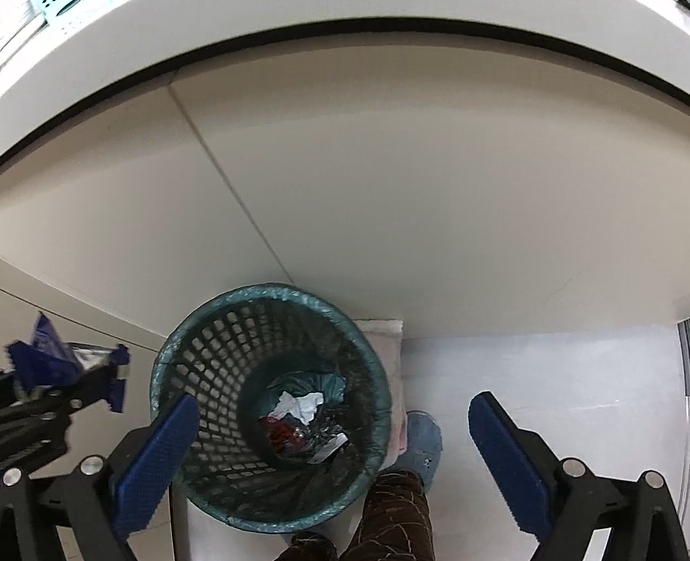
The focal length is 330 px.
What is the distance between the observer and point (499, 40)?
117mm

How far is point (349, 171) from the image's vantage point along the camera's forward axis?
0.225 metres

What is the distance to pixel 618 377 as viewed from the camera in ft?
2.375

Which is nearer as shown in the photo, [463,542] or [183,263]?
[183,263]

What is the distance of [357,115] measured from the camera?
17.6 cm

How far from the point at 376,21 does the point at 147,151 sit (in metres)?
0.170

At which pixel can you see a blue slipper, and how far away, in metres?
(423, 440), 0.710 metres

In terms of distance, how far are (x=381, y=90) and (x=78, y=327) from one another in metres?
0.637

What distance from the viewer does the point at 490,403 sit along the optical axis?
0.301ft

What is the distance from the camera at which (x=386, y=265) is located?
373mm

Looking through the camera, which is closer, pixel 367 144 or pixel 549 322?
pixel 367 144

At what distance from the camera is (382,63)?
14.2 cm

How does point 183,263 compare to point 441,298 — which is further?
point 441,298

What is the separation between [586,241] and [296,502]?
444mm

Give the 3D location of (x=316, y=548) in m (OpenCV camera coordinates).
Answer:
(-0.061, 0.601, 0.572)

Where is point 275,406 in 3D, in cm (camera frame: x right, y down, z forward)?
(-12.4, 22.3, 55.6)

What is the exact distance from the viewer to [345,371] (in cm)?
46.0

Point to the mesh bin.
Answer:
[269,412]

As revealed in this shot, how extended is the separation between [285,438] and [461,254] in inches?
16.61

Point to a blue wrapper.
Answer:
[49,357]
